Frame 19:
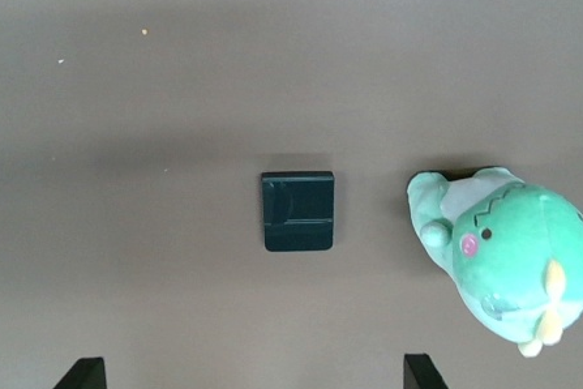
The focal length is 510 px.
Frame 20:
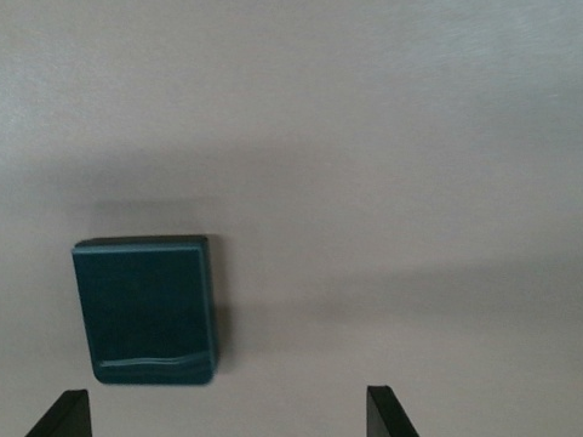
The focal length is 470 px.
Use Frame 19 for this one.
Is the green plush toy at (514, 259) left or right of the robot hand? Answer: right
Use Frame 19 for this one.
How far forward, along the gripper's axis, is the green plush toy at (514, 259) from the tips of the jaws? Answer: 18.2 centimetres
